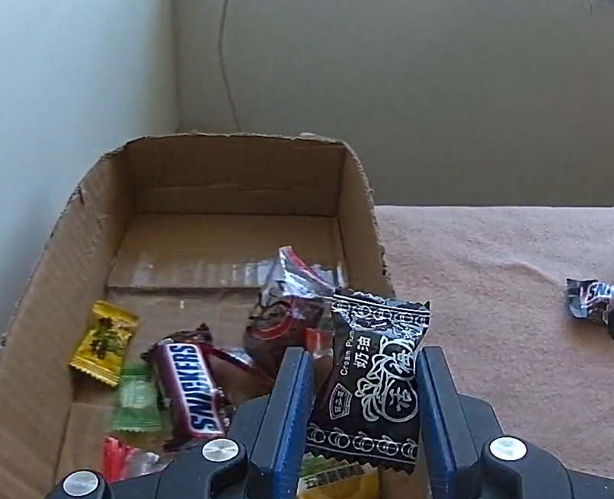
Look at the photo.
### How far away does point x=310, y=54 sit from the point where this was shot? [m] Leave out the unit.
0.652

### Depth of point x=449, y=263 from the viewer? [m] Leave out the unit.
0.305

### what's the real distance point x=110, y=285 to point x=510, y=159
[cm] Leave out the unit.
73.5

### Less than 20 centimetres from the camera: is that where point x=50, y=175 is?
Nope

